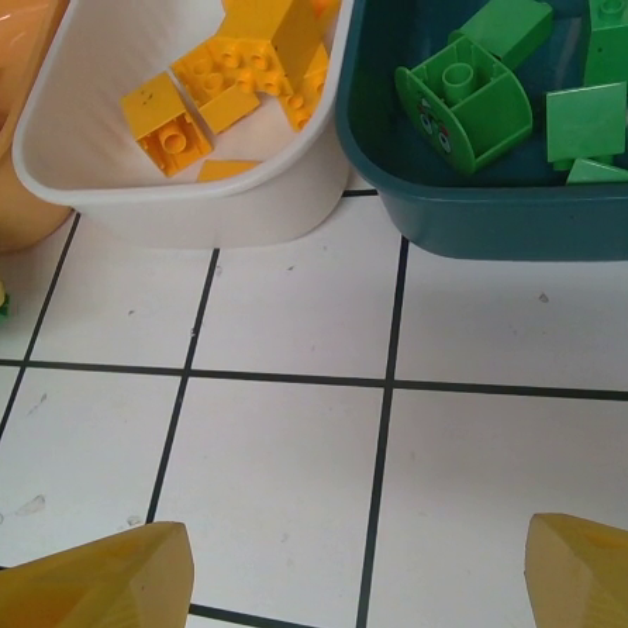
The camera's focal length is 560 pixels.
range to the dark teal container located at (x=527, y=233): 206 mm.
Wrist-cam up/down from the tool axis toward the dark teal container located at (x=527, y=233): Up.
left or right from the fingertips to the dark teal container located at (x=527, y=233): Right.
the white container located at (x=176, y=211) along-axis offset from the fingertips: 176 mm.
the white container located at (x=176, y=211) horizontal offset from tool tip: 76 mm to the left.
